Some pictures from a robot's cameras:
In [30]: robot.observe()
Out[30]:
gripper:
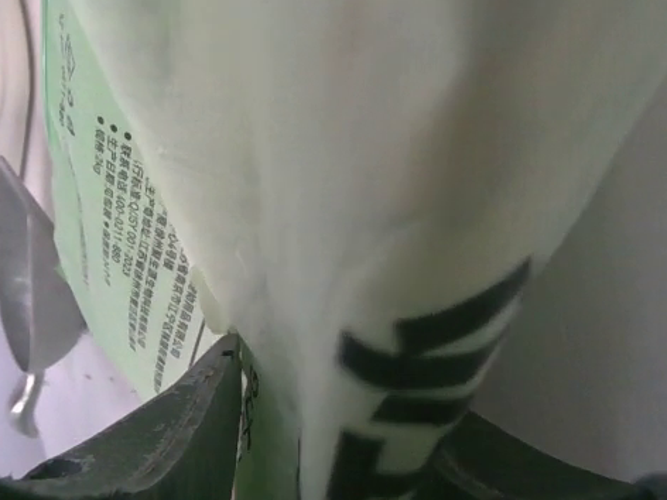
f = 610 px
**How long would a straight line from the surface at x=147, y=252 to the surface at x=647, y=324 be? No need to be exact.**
12 cm

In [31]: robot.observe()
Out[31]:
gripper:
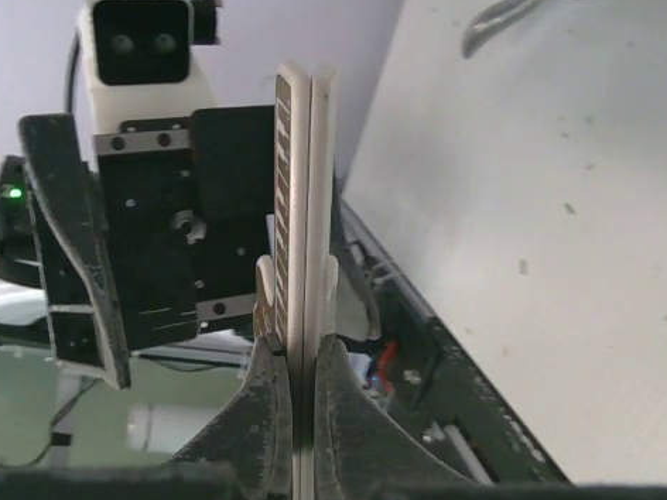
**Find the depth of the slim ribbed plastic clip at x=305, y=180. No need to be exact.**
12 cm

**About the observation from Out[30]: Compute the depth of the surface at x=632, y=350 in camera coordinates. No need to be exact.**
9 cm

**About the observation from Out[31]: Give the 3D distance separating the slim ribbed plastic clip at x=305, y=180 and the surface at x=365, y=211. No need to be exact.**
62 cm

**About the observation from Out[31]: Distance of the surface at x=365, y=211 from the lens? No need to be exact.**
73 cm

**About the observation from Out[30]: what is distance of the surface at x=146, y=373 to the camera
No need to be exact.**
19 cm

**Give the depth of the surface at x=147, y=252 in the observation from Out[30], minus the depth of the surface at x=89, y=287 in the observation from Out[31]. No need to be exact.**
-4 cm

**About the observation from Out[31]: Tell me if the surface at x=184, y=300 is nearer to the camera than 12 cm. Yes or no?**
No

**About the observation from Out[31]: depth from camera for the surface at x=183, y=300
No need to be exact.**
27 cm

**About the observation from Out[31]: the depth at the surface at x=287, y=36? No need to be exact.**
76 cm

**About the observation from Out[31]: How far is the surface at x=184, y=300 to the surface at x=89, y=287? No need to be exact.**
7 cm

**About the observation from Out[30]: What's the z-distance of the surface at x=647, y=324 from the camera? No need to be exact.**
9 cm

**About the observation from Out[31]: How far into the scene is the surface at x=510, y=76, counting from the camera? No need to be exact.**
50 cm

